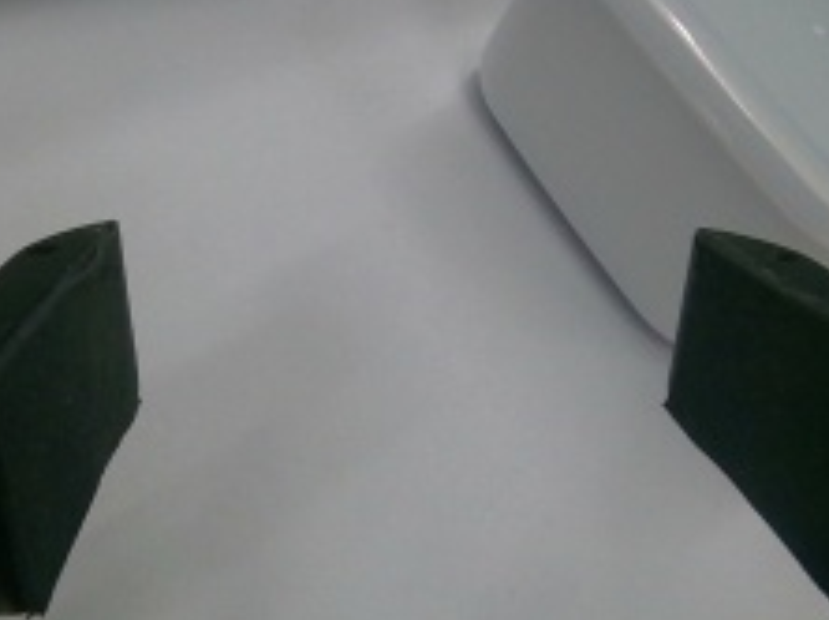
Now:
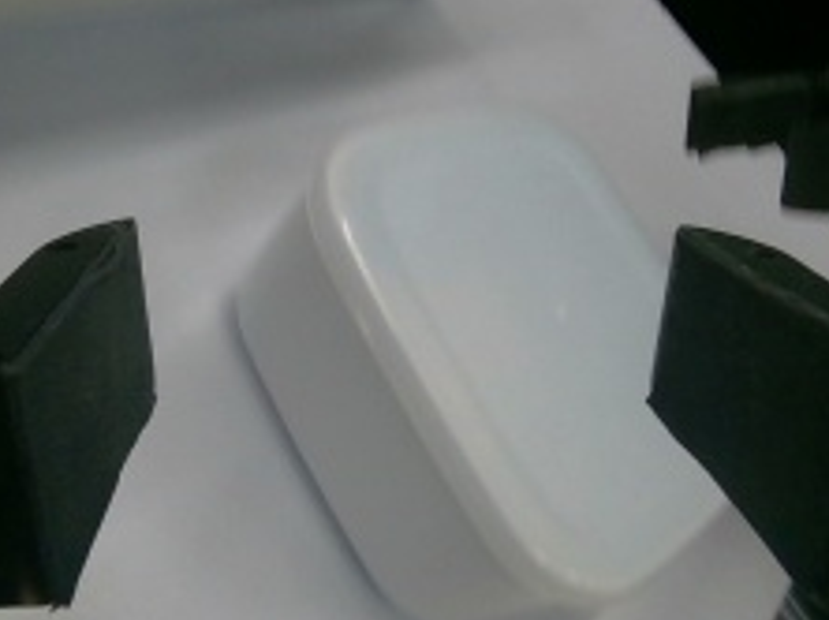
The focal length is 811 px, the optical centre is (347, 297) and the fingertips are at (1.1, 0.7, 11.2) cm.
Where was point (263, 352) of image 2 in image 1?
[511, 113]
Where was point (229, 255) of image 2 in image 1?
[465, 38]
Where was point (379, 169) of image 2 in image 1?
out of view
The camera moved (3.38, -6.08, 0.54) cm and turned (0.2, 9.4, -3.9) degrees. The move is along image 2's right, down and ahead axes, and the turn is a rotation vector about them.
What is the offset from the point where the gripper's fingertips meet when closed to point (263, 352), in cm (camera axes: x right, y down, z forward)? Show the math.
In image 1: (511, 113)
Lens distortion: small
With the camera's turn undone = (511, 113) rotated by (-0.2, -9.4, 3.9) degrees = (388, 127)
Shift in y = 127 - 352 = -225 px
Pixels from centre = 127 - 297 = -170 px
Depth = (focal length * move down - pixels from centre * move ahead) / shift = (811 * (-6.08) - (-170) * 0.54) / (-225) = (-4930.88 - (-91.8)) / (-225) = -4839.08 / (-225) = 21.5 cm
Right of the camera = (x - centre x) * depth / focal length = (263 - 347) * 21.5 / 811 = -2.2 cm
Down from the camera = (y - centre y) * depth / focal length = (352 - 297) * 21.5 / 811 = 1.5 cm
From the fingertips = (right, down, depth) - fingertips = (-2.2, 1.5, 21.5) - (1.1, 0.7, 11.2) = (-3.3, 0.8, 10.3) cm
Between the fingers? no
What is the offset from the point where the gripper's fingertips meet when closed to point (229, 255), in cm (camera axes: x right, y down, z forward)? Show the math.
In image 1: (465, 38)
Lens distortion: small
With the camera's turn undone = (465, 38) rotated by (-0.2, -9.4, 3.9) degrees = (348, 48)
Shift in y = 48 - 255 = -207 px
Pixels from centre = 48 - 297 = -249 px
Depth = (focal length * move down - pixels from centre * move ahead) / shift = (811 * (-6.08) - (-249) * 0.54) / (-207) = (-4930.88 - (-134.46)) / (-207) = -4796.42 / (-207) = 23.2 cm
Right of the camera = (x - centre x) * depth / focal length = (229 - 347) * 23.2 / 811 = -3.4 cm
Down from the camera = (y - centre y) * depth / focal length = (255 - 297) * 23.2 / 811 = -1.2 cm
From the fingertips = (right, down, depth) - fingertips = (-3.4, -1.2, 23.2) - (1.1, 0.7, 11.2) = (-4.5, -1.9, 12.0) cm
Between the fingers? no
